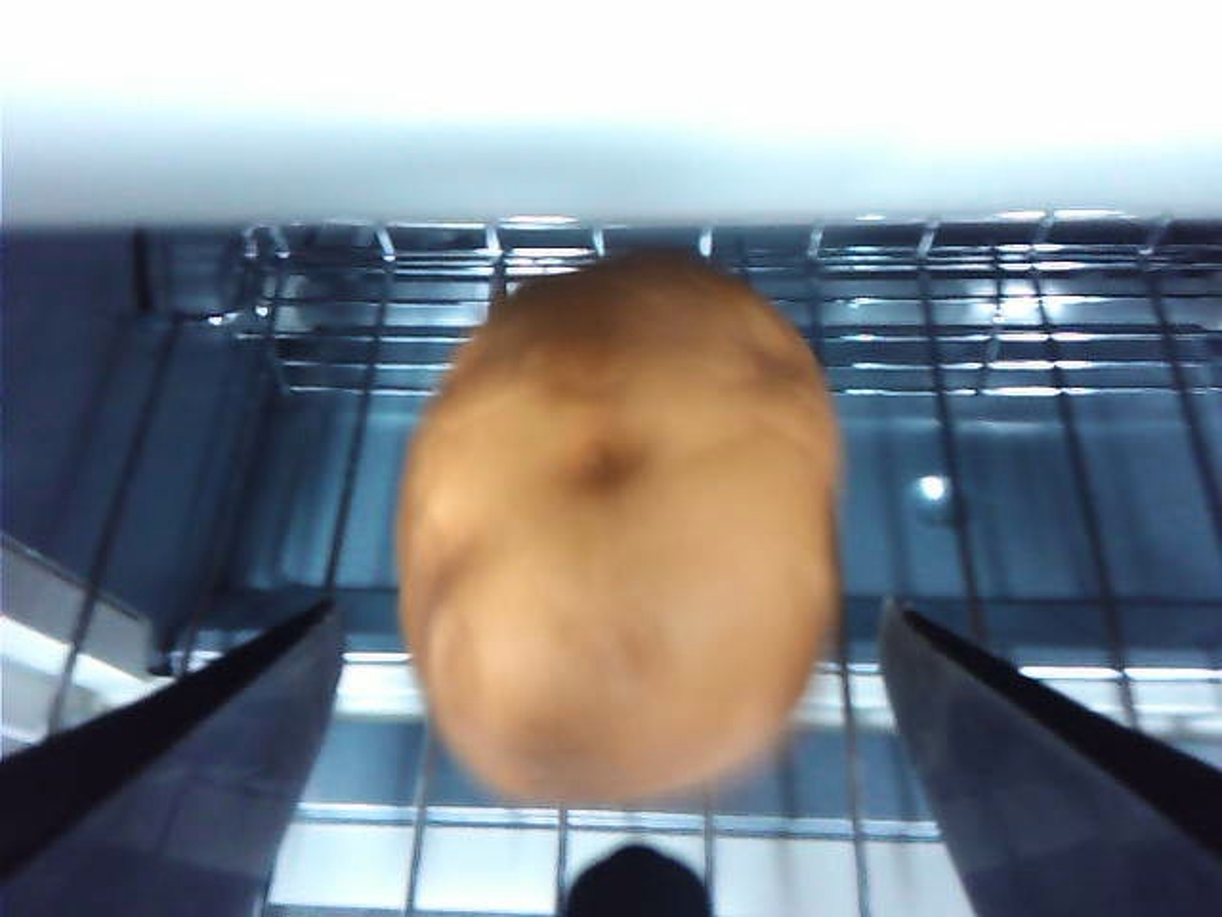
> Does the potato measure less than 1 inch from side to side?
no
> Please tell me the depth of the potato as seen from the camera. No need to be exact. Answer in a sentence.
The depth is 4 inches.
